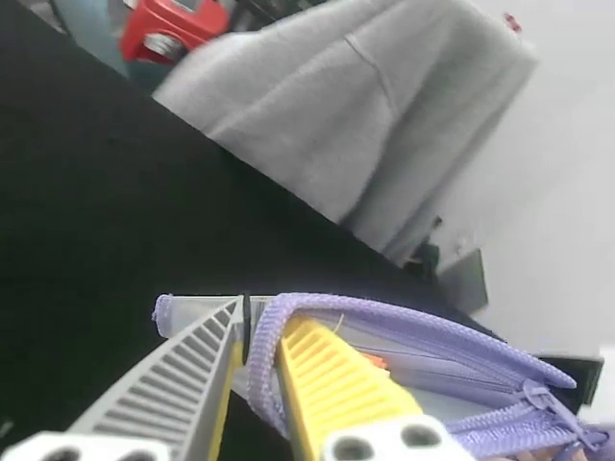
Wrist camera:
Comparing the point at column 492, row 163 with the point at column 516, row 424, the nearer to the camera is the point at column 516, row 424.
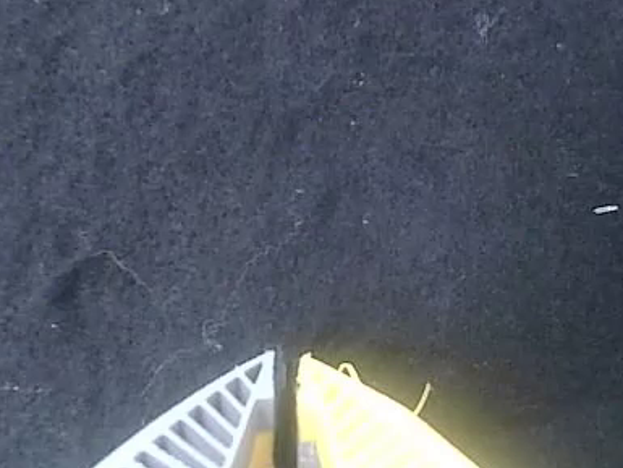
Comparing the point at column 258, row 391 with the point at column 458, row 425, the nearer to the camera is the point at column 258, row 391.
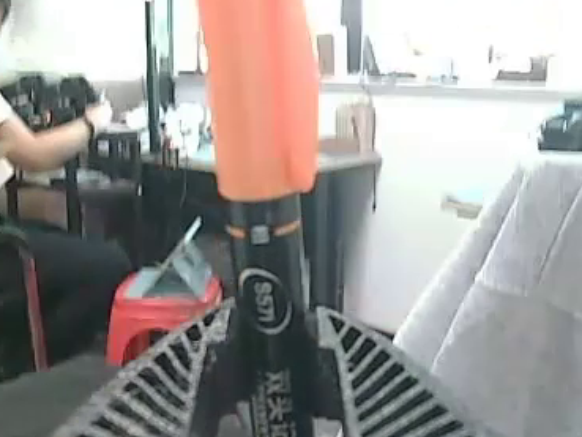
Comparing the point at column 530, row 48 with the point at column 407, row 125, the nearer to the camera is the point at column 530, row 48.
